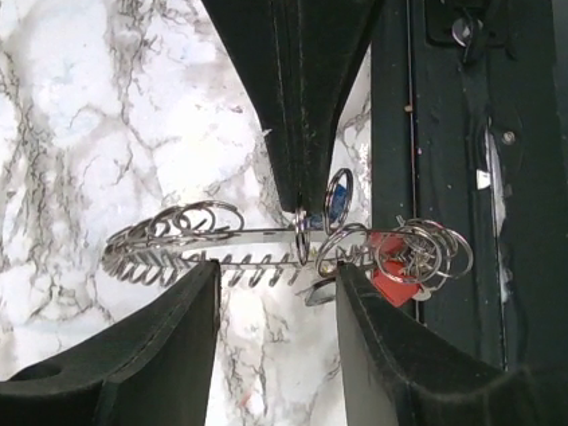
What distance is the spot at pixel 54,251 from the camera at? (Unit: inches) 15 in
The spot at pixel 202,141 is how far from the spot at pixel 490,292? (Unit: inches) 10 in
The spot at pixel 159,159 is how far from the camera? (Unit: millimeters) 410 mm
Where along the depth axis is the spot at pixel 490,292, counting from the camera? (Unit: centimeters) 40 cm
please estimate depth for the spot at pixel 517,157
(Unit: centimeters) 42 cm
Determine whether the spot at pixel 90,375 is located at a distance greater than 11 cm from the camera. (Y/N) N
